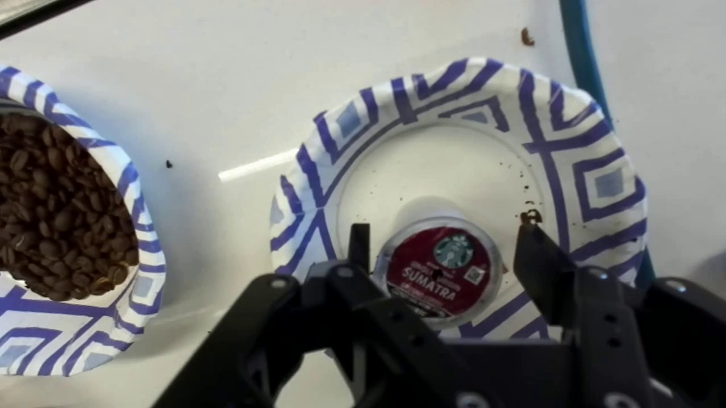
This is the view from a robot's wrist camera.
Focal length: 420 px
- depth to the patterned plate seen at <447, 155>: 190 mm.
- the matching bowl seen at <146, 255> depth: 179 mm.
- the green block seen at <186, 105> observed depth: No green block visible.
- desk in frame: Yes.
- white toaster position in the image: Not in the image.
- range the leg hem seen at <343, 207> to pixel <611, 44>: Not found.
